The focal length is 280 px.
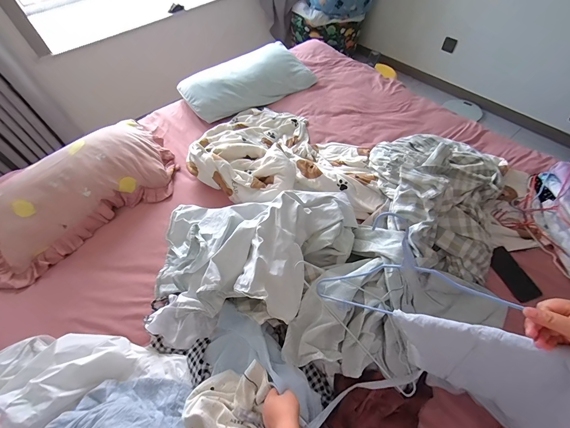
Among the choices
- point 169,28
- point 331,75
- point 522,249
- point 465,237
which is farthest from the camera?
point 169,28

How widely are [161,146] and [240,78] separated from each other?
0.54 m

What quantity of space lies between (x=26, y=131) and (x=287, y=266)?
1.95m

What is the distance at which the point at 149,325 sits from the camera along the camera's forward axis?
0.76 m

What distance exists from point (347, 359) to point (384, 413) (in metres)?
0.14

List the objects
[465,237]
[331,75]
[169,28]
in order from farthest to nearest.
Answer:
[169,28] > [331,75] > [465,237]

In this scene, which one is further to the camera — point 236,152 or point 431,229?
point 236,152

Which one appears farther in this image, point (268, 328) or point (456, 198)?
point (456, 198)

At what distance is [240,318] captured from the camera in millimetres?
739

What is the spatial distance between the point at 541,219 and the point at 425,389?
2.309 ft

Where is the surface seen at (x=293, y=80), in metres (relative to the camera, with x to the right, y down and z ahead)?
(0.046, -0.721, 1.495)

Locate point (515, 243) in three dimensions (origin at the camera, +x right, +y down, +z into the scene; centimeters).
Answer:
(74.2, 9.5, 90.2)

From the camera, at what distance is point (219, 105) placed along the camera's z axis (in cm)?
133.0

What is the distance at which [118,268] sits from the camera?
0.92m

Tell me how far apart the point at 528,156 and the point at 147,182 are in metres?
1.49

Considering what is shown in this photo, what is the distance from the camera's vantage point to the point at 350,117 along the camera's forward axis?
1.35 m

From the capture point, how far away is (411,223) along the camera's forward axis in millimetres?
795

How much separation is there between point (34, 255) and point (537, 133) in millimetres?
2952

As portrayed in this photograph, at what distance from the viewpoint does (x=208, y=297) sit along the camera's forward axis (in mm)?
705

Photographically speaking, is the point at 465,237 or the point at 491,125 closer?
the point at 465,237

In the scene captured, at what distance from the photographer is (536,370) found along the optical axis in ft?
1.42

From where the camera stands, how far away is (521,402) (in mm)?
488

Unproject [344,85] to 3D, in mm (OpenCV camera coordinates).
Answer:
(322, -699, 1508)
